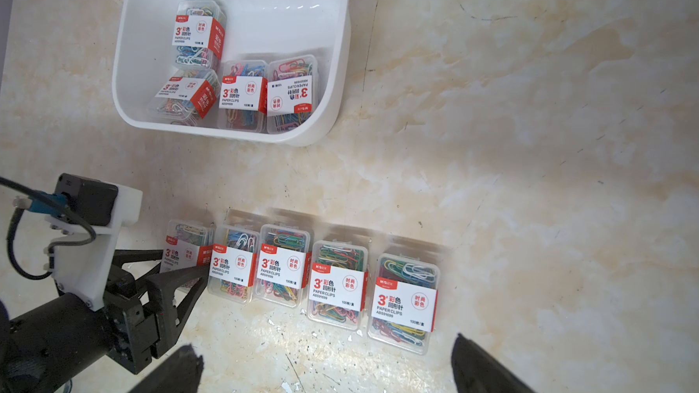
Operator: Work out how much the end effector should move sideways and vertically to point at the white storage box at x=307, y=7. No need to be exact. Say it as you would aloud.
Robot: Two centimetres left / fourteen centimetres up
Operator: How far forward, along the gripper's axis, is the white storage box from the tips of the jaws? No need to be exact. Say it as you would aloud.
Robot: Twenty-eight centimetres
